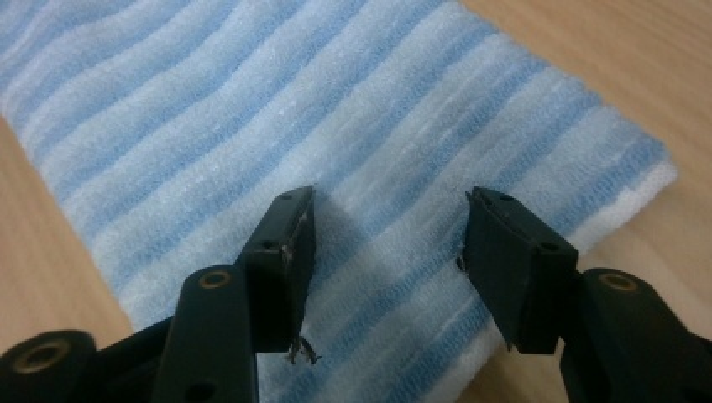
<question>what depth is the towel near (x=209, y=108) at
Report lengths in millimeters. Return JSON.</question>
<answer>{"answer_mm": 123}</answer>
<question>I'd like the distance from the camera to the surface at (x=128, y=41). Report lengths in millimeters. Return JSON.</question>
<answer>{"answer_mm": 139}</answer>
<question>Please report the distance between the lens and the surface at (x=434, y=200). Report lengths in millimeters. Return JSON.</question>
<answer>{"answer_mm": 97}</answer>
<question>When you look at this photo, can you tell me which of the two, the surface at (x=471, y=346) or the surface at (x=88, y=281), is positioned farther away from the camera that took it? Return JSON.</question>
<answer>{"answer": "surface at (x=88, y=281)"}</answer>
